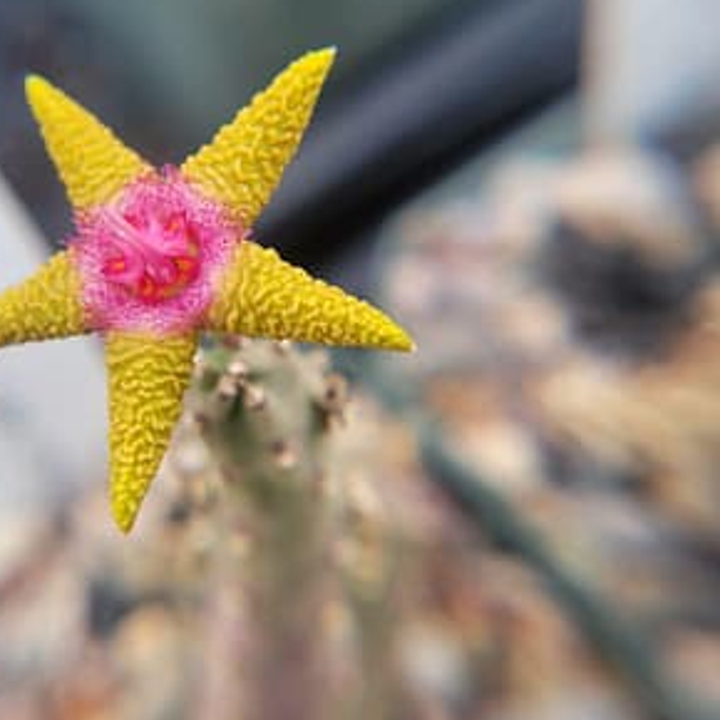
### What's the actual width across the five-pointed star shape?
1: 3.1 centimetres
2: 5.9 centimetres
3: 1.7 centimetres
3: 1.7 centimetres

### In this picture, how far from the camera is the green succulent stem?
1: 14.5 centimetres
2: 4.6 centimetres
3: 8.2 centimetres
3: 8.2 centimetres

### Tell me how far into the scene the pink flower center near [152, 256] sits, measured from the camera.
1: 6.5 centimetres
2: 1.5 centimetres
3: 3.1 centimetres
1: 6.5 centimetres

